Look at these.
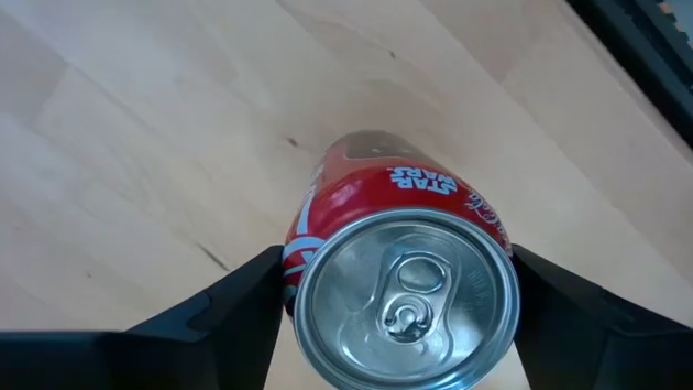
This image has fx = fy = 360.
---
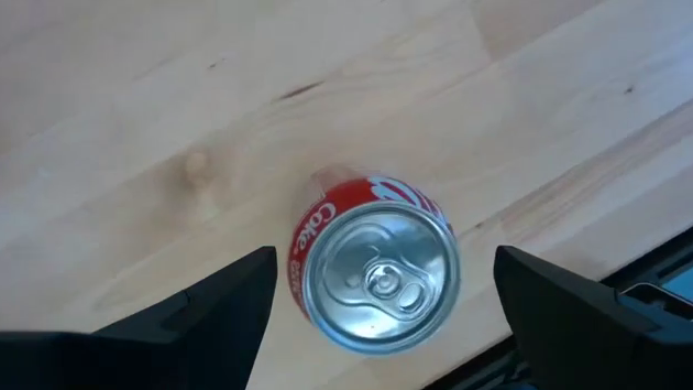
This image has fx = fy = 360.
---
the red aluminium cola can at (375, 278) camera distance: 0.135 metres.
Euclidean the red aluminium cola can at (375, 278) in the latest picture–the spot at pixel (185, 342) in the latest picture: 0.084 metres.
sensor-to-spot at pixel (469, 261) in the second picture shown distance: 0.256 metres.
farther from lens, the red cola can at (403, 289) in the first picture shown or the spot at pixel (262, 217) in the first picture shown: The spot at pixel (262, 217) in the first picture shown.
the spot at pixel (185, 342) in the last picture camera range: 0.061 metres.
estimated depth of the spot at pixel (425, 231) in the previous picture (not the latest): 0.081 metres.
